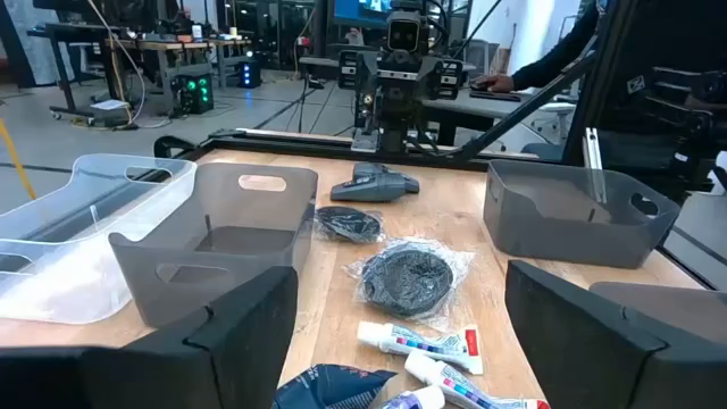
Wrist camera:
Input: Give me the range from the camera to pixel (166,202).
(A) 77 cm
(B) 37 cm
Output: (B) 37 cm
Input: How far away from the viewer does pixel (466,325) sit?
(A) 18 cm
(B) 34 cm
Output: (B) 34 cm
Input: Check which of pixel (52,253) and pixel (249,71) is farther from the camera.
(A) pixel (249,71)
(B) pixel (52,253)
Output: (A) pixel (249,71)
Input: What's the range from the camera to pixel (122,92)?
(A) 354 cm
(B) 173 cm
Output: (A) 354 cm
